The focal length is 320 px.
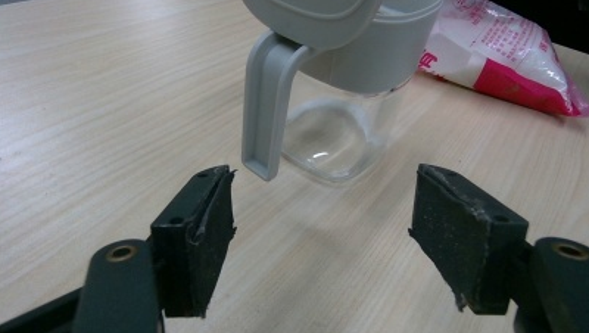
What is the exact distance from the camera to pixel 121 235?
165 millimetres

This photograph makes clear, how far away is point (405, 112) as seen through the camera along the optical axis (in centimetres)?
26.8

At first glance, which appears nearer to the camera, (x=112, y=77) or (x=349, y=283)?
(x=349, y=283)

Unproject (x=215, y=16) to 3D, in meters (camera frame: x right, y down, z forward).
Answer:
(-0.091, -0.172, 0.366)

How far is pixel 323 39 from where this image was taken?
0.12m

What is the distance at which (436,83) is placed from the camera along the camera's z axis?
0.31 m

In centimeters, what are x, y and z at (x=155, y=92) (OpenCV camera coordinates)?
(-11.0, -5.9, 25.4)

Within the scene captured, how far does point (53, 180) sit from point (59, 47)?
0.17 m

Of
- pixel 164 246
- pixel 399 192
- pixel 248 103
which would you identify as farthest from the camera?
pixel 399 192

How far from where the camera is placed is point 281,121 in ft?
0.47

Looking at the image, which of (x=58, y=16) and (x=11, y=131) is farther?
(x=58, y=16)

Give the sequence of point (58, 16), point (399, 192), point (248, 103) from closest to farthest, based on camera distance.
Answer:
point (248, 103) < point (399, 192) < point (58, 16)

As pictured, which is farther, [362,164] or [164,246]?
[362,164]

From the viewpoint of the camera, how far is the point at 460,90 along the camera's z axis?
304mm

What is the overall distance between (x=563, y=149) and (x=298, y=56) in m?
0.25

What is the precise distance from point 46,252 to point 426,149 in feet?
0.78

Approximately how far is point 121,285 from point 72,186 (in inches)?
6.23

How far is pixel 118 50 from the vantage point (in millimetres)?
292

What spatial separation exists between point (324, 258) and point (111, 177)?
0.437 ft

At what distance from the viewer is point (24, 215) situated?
167 mm

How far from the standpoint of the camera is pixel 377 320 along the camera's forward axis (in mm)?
147

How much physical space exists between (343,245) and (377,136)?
3.98 inches

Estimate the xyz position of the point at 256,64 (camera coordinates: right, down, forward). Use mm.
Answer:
(-16, -44, 137)
